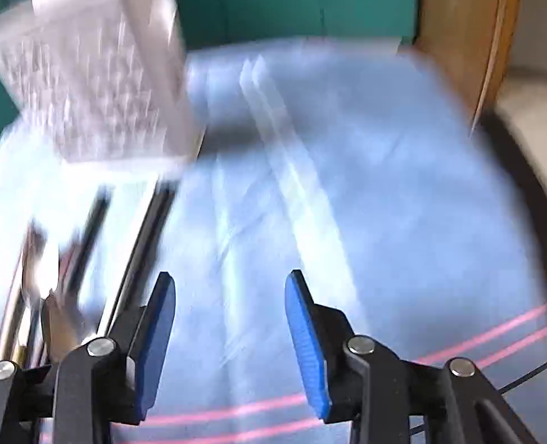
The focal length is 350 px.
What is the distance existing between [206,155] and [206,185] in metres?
0.033

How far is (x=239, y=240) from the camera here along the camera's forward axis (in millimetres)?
232

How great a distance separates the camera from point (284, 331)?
0.191m

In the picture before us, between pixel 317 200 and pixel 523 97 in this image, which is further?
pixel 523 97

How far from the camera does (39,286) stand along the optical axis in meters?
0.213

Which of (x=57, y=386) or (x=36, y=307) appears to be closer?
(x=57, y=386)

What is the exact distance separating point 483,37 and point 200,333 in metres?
1.080

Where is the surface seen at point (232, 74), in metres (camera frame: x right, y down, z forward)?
(-0.043, -0.161, 0.354)

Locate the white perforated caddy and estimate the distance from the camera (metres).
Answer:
(103, 76), 0.205 metres

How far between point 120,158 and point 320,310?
23.6 cm

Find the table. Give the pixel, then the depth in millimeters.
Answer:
[351, 177], 256 millimeters

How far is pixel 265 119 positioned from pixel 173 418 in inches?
9.85

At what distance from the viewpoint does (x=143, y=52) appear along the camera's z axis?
19.5cm

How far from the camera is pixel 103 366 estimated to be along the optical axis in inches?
2.73

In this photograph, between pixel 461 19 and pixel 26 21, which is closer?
pixel 26 21

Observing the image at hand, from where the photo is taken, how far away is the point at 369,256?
21.6 centimetres

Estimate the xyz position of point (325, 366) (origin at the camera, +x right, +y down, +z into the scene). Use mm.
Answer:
(13, 34, 77)

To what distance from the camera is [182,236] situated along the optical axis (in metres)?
0.238

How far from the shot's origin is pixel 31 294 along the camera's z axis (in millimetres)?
209
